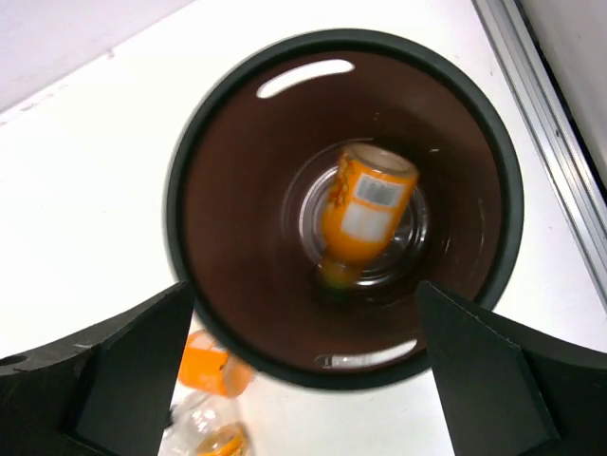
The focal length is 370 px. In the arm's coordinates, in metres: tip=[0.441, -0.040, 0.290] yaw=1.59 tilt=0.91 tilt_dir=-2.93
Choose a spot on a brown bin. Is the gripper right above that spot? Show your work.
Brown bin: pixel (253, 166)
Going straight down, the gripper lands at: (367, 261)
Error right in the image ≈ -0.071 m
Error up in the image ≈ 0.080 m
Image right, in the arm's axes = (cos(yaw), sin(yaw)) = (cos(1.59), sin(1.59)) = (-0.019, 1.000)
Image up, in the arm's axes = (-sin(yaw), cos(yaw)) = (-1.000, -0.019)
Move = error right × image right + error up × image up = -0.071 × (-0.019, 1.000) + 0.080 × (-1.000, -0.019) = (-0.079, -0.073) m
Target = tip + move = (0.441, -0.040) + (-0.079, -0.073) = (0.362, -0.113) m
Distance to move = √((-0.079)² + (-0.073)²) = 0.108 m
Lined up (within 0.02 m)? 0.108 ≥ 0.02, so no
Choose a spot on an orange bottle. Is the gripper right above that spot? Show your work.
Orange bottle: pixel (210, 370)
Going straight down, the gripper lands at: (367, 261)
Error right in the image ≈ -0.166 m
Error up in the image ≈ -0.116 m
Image right, in the arm's axes = (cos(yaw), sin(yaw)) = (cos(1.59), sin(1.59)) = (-0.019, 1.000)
Image up, in the arm's axes = (-sin(yaw), cos(yaw)) = (-1.000, -0.019)
Move = error right × image right + error up × image up = -0.166 × (-0.019, 1.000) + (-0.116) × (-1.000, -0.019) = (0.119, -0.164) m
Target = tip + move = (0.441, -0.040) + (0.119, -0.164) = (0.560, -0.204) m
Distance to move = √(0.119² + (-0.164)²) = 0.203 m
Lined up (within 0.02 m)? 0.203 ≥ 0.02, so no
